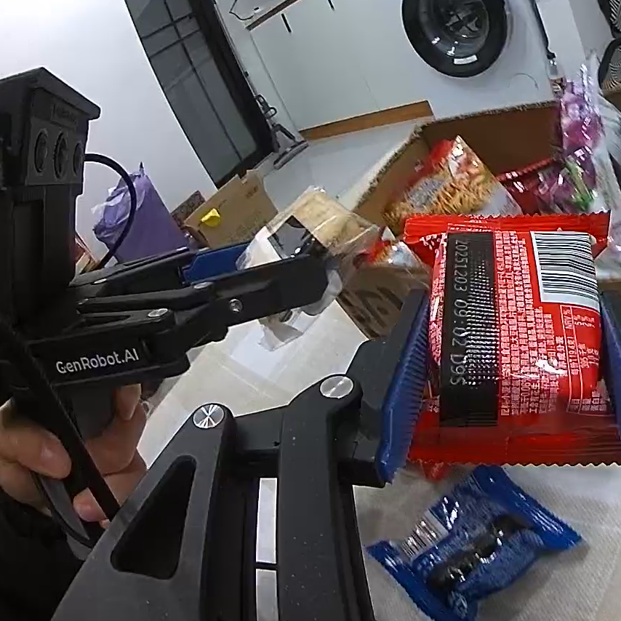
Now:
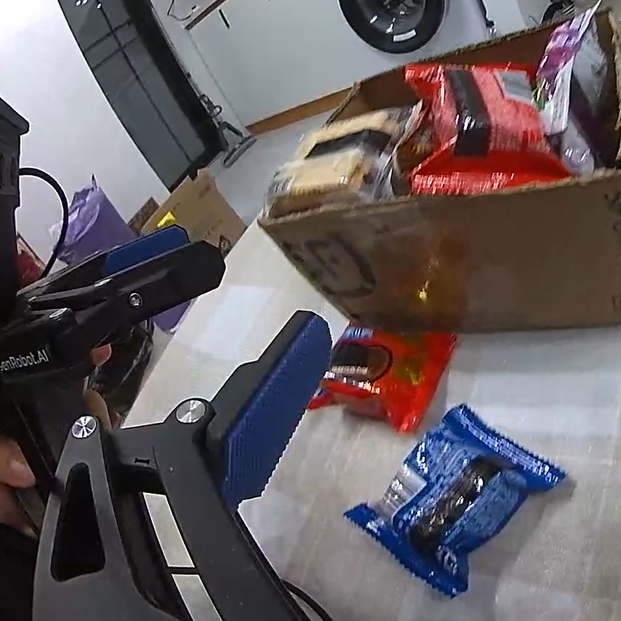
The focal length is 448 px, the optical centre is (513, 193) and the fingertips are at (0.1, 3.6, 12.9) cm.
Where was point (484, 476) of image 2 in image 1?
[504, 532]
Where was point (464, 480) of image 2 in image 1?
[485, 534]
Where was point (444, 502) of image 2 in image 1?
[463, 553]
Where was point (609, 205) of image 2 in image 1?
out of view
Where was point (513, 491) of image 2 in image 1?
[529, 550]
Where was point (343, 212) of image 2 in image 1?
[398, 271]
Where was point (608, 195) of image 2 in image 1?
out of view
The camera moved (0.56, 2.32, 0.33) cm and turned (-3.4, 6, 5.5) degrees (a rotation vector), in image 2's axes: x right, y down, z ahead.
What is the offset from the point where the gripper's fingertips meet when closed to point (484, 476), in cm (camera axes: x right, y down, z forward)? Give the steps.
Match in image 1: (504, 532)
Lens distortion: too large to triangulate
Depth by eye: about 16.7 cm
Right of the camera: about -1.3 cm
Down from the camera: about 12.3 cm
From the fingertips = (right, down, depth) - fingertips = (-1.3, 12.3, 16.7) - (0.1, 3.6, 12.9) = (-1.4, 8.7, 3.8) cm
If I closed now, would that point be between the fingertips? no
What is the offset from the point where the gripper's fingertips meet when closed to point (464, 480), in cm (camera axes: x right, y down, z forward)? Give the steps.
Match in image 1: (485, 534)
Lens distortion: too large to triangulate
Depth by eye: about 16.6 cm
Right of the camera: about -2.2 cm
Down from the camera: about 12.6 cm
From the fingertips = (right, down, depth) - fingertips = (-2.2, 12.6, 16.6) - (0.1, 3.6, 12.9) = (-2.3, 9.0, 3.7) cm
If I closed now, would that point be between the fingertips? no
